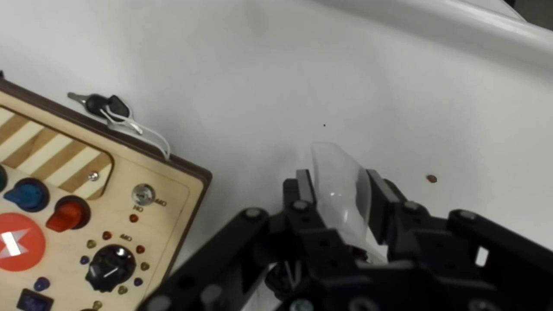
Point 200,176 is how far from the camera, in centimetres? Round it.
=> 21 centimetres
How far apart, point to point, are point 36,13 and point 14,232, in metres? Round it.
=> 0.15 metres
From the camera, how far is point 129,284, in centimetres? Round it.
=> 22 centimetres
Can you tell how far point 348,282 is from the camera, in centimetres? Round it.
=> 8 centimetres
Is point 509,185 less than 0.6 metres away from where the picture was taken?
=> yes
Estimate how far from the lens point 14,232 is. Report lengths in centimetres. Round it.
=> 21 centimetres
